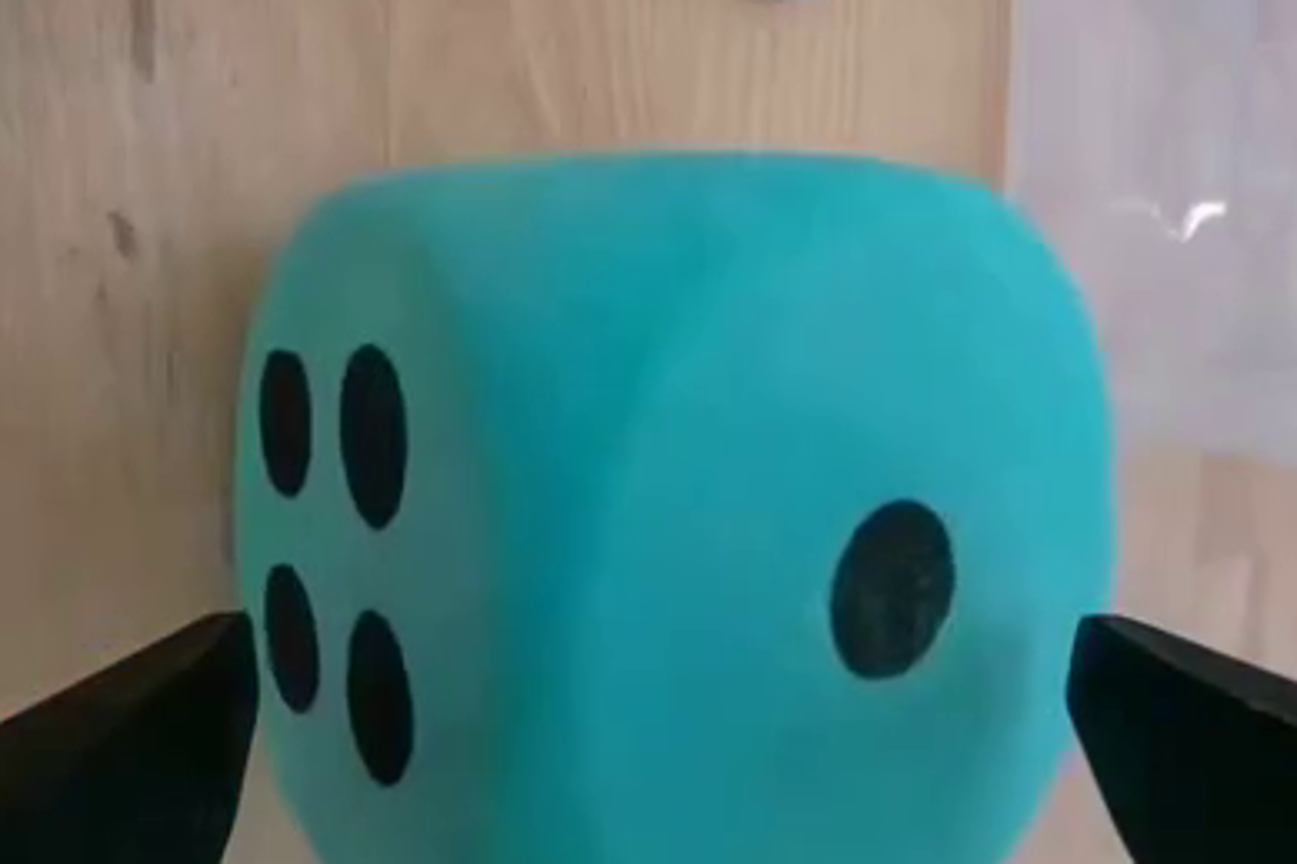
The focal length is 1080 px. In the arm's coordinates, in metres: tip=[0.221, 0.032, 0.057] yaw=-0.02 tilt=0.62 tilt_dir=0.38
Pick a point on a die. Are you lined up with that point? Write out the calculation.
Die: at (665, 552)
Going straight down, the gripper lands at: (386, 542)
Offset right in the image ≈ -0.014 m (as if seen from straight overhead; perspective puts the point's pixel right of the landing spot)
Offset up in the image ≈ 0.016 m
Image right, in the arm's axes = (cos(yaw), sin(yaw)) = (cos(-0.02), sin(-0.02)) = (1.000, -0.020)
Image up, in the arm's axes = (-sin(yaw), cos(yaw)) = (0.020, 1.000)
Move = offset right × image right + offset up × image up = -0.014 × (1.000, -0.020) + 0.016 × (0.020, 1.000) = (-0.014, 0.016) m
Target = tip + move = (0.221, 0.032) + (-0.014, 0.016) = (0.207, 0.048) m
Distance to move = √((-0.014)² + 0.016²) = 0.021 m
Lined up (within 0.02 m)? 0.021 ≥ 0.02, so no
